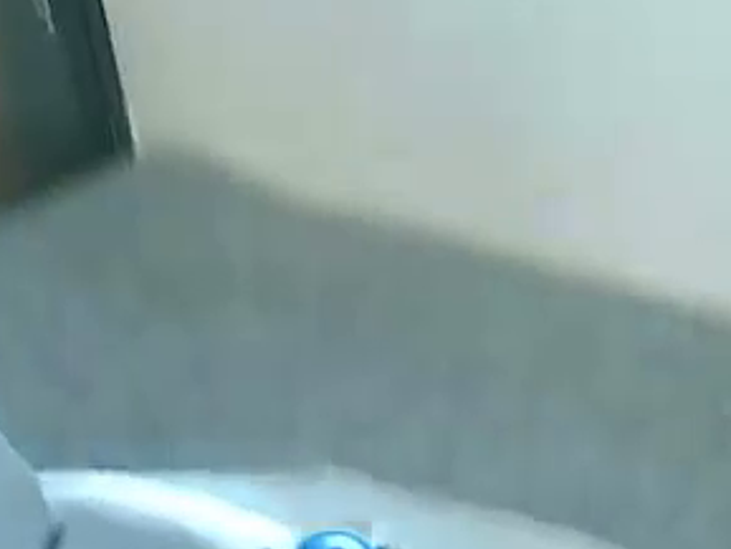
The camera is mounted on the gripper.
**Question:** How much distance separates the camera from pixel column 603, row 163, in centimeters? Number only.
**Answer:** 54.6

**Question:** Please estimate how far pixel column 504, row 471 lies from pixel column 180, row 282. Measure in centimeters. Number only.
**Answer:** 23.9

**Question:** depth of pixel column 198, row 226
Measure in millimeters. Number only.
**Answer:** 665

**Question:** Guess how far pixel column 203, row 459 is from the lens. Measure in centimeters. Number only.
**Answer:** 47.4

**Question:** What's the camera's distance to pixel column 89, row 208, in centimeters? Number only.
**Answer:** 70.2

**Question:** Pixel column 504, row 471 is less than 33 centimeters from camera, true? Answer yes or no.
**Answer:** No.

